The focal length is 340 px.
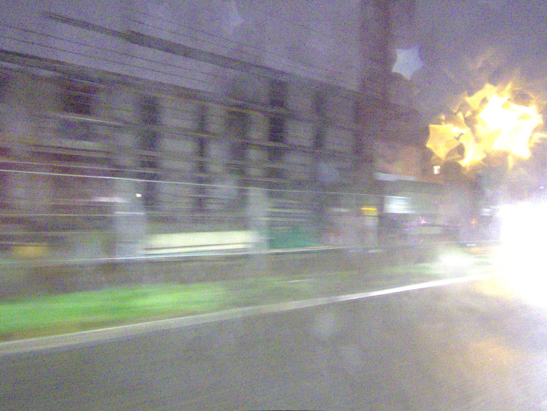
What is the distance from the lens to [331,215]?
60.7ft

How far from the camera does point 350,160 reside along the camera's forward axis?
23999mm

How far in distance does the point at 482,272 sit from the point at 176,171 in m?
12.6

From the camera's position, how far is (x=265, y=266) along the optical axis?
322 inches

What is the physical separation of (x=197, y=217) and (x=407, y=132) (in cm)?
1234

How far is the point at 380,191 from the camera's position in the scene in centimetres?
1974

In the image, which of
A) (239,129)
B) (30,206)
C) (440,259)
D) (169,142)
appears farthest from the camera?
(239,129)

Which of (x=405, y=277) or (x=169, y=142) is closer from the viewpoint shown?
(x=405, y=277)

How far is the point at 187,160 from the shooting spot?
18121 millimetres

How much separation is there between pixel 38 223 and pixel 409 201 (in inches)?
686

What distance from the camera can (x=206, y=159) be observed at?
18.8 m

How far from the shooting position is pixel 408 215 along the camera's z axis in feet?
48.9

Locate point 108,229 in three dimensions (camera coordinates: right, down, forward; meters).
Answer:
(-7.87, 1.13, 16.38)

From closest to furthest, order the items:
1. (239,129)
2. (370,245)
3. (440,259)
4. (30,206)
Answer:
(440,259)
(370,245)
(30,206)
(239,129)

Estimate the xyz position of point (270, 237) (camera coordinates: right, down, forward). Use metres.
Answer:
(-0.11, 1.23, 13.43)

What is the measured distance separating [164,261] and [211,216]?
10.5 m

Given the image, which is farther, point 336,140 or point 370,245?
point 336,140

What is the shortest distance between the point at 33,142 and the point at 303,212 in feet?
41.2

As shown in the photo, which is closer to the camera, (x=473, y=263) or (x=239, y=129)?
(x=473, y=263)

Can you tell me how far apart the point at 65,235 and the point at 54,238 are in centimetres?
102

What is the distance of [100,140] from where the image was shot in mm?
16235

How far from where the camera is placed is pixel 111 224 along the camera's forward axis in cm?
1678

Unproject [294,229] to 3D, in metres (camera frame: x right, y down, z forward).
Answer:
(0.85, 0.94, 13.35)
